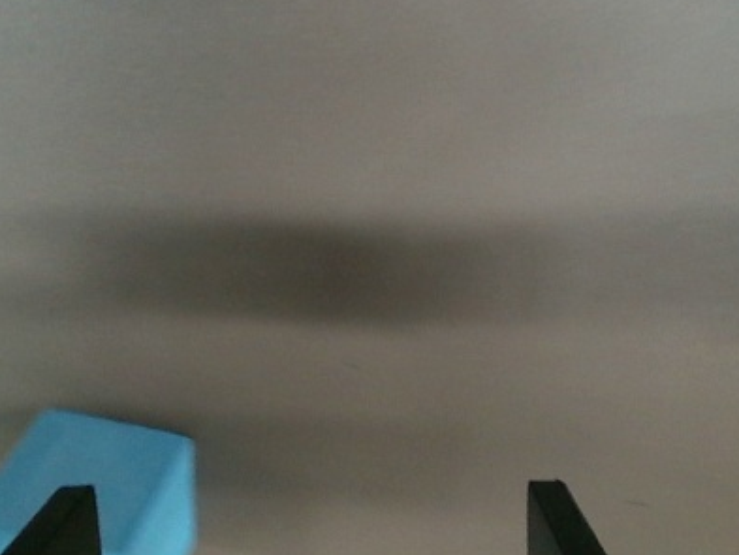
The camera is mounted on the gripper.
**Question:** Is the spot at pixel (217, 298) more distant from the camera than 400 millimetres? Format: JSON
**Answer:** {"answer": false}

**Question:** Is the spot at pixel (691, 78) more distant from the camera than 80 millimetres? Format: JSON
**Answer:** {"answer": true}

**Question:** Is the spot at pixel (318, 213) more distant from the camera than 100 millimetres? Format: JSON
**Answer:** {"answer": true}

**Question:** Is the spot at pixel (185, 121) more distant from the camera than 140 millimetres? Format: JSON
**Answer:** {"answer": true}

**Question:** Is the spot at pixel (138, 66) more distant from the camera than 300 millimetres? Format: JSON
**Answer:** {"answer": false}

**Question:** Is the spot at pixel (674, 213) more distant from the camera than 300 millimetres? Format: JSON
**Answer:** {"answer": false}

